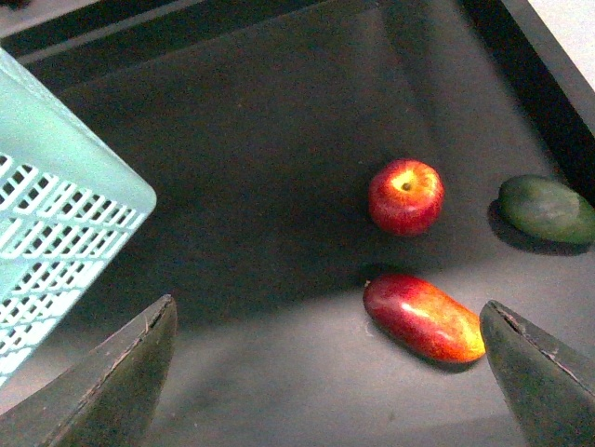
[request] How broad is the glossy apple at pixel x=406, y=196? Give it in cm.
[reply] around 7.7 cm
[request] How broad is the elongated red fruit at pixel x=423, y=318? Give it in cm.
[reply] around 6.1 cm
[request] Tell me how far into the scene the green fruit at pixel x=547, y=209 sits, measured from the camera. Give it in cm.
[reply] around 35.9 cm
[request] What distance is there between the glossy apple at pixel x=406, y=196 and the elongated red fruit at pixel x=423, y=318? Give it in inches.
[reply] around 4.8 in
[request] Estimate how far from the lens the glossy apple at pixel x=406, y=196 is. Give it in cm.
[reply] around 38.0 cm
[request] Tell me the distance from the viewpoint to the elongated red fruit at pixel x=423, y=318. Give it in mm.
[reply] around 341 mm
